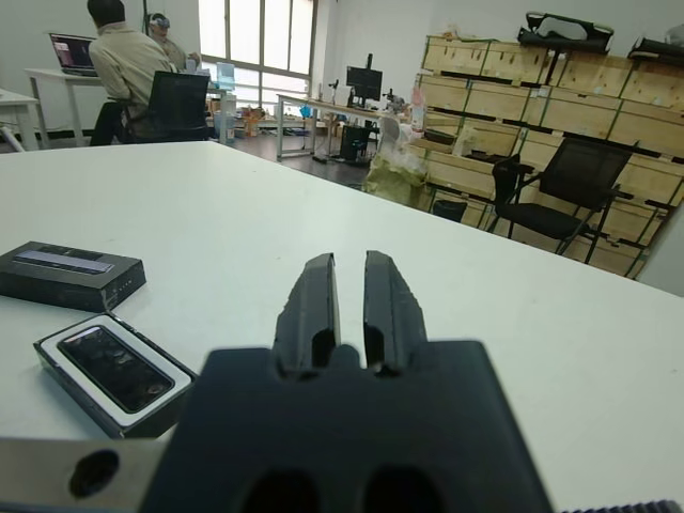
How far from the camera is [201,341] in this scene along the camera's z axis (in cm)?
25.7

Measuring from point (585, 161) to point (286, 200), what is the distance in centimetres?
233.0

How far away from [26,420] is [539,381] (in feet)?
1.21

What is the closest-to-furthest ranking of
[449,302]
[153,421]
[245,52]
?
[153,421], [449,302], [245,52]

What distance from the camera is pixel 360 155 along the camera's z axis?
15.647ft

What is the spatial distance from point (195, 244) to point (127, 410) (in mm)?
257

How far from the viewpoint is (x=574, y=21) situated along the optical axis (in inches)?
83.13

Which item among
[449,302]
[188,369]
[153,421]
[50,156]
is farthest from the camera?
[50,156]

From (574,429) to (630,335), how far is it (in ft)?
0.69

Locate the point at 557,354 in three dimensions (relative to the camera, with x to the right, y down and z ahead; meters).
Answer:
(0.203, 0.080, 0.315)

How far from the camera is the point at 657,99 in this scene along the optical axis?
2018mm

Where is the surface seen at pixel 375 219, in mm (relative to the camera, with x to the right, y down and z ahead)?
(42, -102, 591)

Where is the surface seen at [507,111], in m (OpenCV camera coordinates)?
(1.304, -1.378, 2.678)

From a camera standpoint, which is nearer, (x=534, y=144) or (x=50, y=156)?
(x=50, y=156)

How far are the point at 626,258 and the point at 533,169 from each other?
952 mm

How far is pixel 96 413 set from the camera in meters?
0.18

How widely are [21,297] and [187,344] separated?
156 millimetres

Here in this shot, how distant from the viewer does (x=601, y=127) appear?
2251mm

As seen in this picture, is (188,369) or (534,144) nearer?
(188,369)

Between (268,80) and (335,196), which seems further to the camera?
(268,80)

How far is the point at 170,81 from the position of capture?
6.573 ft

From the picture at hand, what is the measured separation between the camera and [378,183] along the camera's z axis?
268.7 cm

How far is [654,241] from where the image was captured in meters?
2.19
